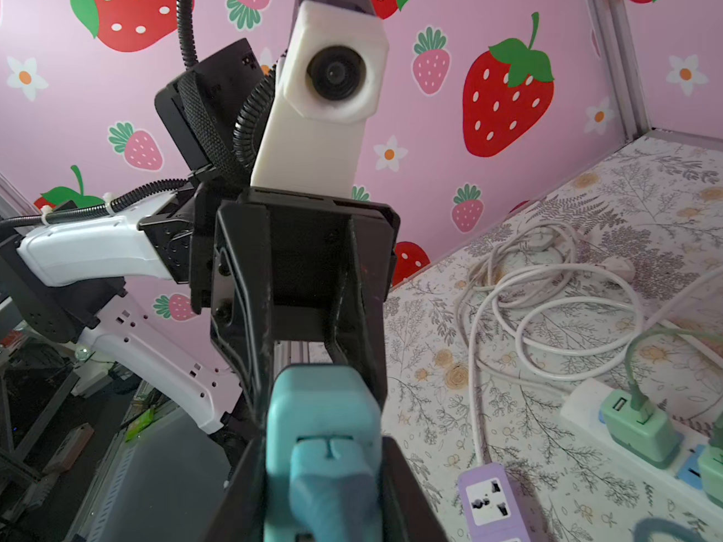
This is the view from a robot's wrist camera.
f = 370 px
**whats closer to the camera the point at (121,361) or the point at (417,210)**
The point at (121,361)

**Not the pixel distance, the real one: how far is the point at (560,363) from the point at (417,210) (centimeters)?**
About 37.5 cm

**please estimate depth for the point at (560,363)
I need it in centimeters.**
About 47.4 cm

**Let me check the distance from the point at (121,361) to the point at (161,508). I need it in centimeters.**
About 40.0 cm

